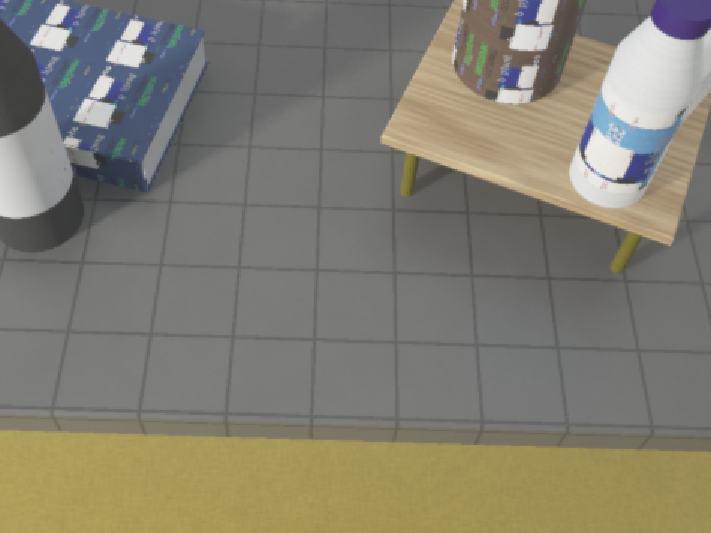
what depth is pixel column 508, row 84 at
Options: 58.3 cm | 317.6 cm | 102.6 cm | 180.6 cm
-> 58.3 cm
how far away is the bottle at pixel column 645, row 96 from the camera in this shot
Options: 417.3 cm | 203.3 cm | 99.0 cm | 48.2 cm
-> 48.2 cm
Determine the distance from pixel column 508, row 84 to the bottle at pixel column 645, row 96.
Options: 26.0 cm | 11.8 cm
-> 11.8 cm
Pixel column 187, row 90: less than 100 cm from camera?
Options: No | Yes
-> Yes
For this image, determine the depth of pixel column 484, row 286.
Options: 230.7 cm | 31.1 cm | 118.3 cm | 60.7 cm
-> 60.7 cm
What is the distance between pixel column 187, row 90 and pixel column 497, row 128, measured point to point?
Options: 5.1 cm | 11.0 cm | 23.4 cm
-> 23.4 cm
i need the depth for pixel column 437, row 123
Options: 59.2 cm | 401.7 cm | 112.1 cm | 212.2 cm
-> 59.2 cm
